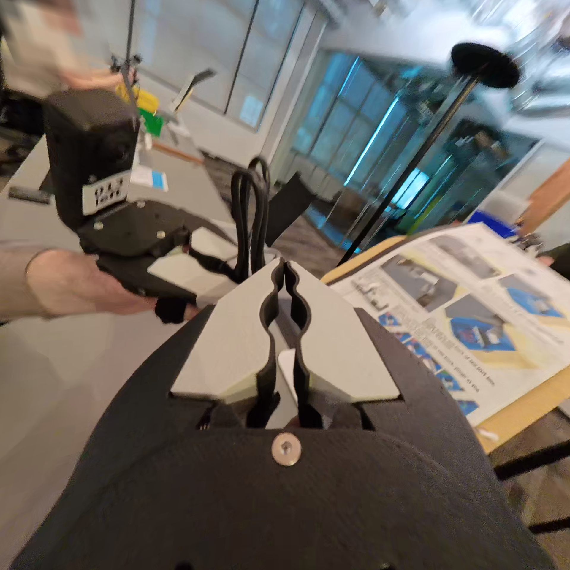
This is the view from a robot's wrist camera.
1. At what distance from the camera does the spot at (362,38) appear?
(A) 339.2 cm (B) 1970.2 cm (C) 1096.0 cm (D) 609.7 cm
(A) 339.2 cm
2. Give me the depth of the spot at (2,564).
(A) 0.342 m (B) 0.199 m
(B) 0.199 m
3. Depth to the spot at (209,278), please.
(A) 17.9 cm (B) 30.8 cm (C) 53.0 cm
(A) 17.9 cm
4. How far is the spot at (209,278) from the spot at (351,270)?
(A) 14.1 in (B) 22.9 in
(A) 14.1 in
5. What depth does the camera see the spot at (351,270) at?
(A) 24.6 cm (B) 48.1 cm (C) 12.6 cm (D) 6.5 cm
(B) 48.1 cm
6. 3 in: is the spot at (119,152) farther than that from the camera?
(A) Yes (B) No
(A) Yes
